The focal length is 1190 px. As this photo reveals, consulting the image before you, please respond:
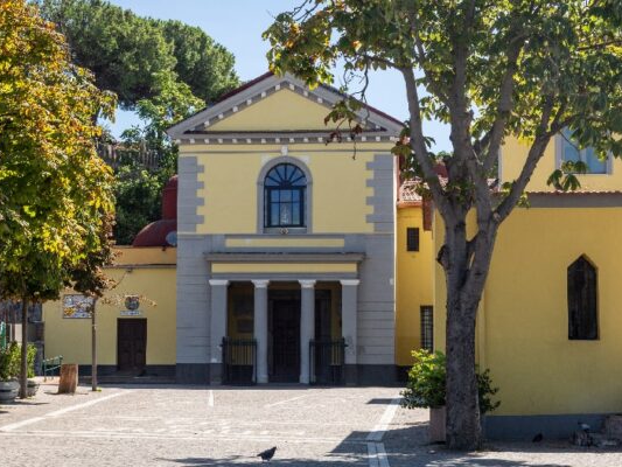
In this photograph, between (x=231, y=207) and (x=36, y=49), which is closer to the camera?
(x=36, y=49)

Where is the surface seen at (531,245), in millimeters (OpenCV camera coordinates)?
(3552, 198, 19309)

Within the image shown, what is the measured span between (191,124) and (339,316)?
7.84 metres

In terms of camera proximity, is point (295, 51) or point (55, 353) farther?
point (55, 353)

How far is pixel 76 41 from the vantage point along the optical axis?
64.2 meters

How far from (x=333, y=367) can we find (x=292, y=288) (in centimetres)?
329

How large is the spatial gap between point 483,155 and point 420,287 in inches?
868

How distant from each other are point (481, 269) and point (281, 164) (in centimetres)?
2174

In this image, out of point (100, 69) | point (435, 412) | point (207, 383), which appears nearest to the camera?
point (435, 412)

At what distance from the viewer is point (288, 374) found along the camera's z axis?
125 ft

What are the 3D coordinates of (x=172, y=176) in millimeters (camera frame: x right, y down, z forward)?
(-6140, -2503, 52364)

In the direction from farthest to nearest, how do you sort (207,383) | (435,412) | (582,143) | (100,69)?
(100,69)
(207,383)
(435,412)
(582,143)

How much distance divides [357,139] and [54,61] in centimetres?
1757

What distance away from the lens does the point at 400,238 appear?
39457 mm

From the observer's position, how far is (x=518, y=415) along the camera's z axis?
18.9 m

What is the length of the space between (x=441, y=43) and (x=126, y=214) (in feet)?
140

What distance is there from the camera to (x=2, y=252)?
19411 millimetres

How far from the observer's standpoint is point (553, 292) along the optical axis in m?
19.2

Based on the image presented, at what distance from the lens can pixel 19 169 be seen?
62.6 ft

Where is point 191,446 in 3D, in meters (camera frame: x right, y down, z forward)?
(-1.69, 3.02, 16.79)

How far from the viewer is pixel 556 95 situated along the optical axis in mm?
15320

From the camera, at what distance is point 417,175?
56.1 feet
